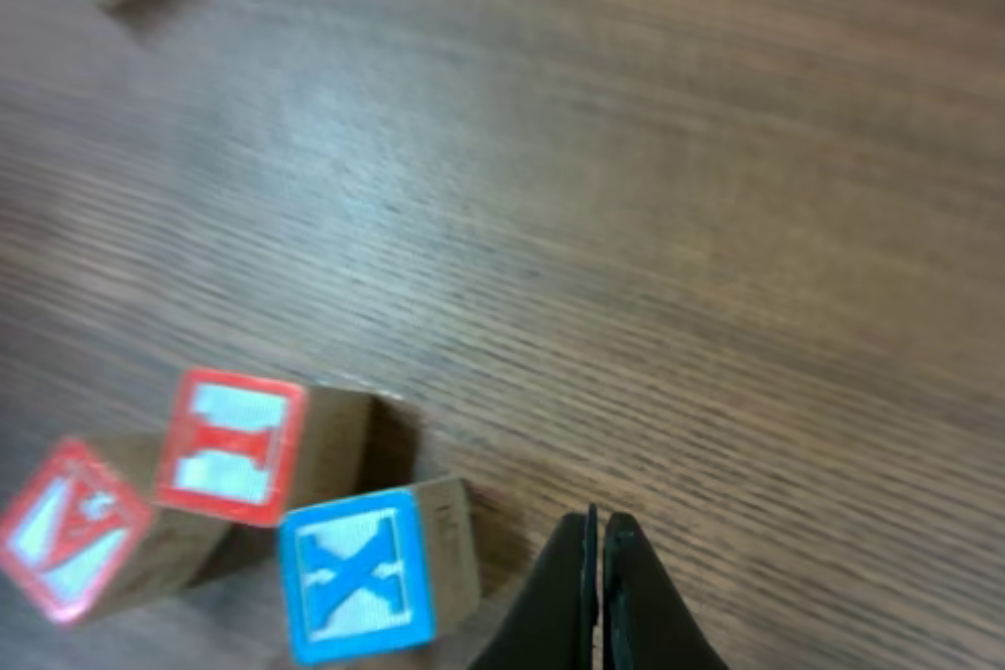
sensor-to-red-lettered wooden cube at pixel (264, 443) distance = 139mm.
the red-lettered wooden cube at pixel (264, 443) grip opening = 30mm.
